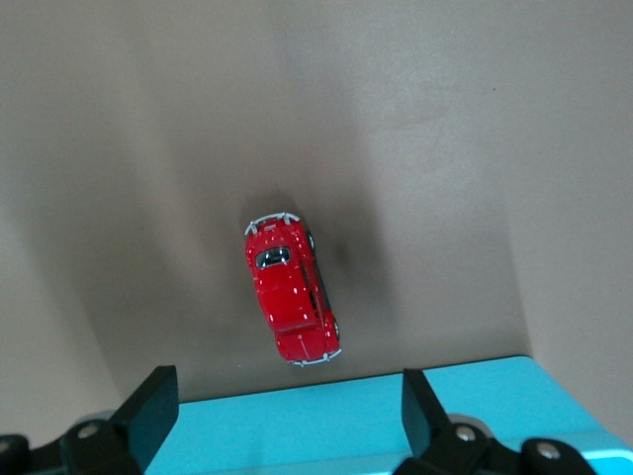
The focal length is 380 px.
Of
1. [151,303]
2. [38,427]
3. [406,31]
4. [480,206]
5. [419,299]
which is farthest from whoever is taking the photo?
[38,427]

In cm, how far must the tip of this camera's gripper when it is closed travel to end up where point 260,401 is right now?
15.3

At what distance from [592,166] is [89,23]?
345mm

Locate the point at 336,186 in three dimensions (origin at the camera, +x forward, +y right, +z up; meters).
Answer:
(0.266, 0.012, 0.036)

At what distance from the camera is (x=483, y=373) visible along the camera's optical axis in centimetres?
27.0

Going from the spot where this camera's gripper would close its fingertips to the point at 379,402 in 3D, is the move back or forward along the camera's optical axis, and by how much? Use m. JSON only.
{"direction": "forward", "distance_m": 0.099}

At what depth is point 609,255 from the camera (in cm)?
26.1

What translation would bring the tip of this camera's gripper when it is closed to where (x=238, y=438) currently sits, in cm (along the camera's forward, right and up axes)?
(9.0, -4.3, -7.4)

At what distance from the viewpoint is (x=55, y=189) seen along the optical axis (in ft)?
0.932

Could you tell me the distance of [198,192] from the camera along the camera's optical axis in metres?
0.276

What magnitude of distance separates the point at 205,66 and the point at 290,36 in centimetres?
6.0

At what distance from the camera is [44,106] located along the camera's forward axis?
0.882 feet

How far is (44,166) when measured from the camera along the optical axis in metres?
0.280

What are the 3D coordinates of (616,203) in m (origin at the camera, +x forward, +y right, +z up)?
(0.252, 0.198, 0.024)

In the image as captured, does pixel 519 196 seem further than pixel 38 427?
No

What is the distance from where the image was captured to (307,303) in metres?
0.253

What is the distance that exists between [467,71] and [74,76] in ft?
0.865

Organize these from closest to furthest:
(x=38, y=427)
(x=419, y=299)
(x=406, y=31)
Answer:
(x=406, y=31), (x=419, y=299), (x=38, y=427)

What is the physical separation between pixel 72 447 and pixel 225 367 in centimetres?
21.8

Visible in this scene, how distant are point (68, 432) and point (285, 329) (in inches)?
6.39

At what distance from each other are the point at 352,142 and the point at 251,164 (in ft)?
0.235

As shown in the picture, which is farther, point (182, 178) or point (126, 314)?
point (126, 314)

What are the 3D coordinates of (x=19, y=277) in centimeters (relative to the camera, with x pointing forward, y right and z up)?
(30.6, -24.2, -3.1)

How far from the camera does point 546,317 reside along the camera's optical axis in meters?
0.276

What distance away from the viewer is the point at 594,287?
268 millimetres

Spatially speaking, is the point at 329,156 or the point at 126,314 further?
the point at 126,314

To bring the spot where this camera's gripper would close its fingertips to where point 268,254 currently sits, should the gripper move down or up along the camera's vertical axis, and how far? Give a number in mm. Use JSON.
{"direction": "up", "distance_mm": 49}
